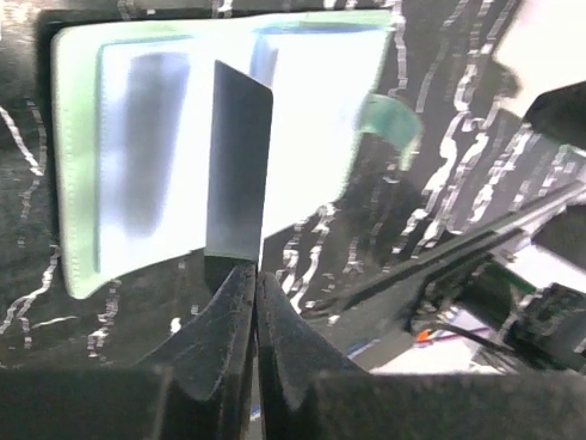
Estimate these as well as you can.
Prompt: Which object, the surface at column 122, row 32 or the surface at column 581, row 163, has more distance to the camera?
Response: It's the surface at column 581, row 163.

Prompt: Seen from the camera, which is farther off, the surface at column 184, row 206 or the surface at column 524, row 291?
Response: The surface at column 524, row 291, by depth.

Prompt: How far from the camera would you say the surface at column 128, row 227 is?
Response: About 20.3 cm.

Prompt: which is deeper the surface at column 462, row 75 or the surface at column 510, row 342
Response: the surface at column 510, row 342

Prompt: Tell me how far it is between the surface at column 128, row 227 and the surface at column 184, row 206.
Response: Roughly 2.6 cm in a straight line.

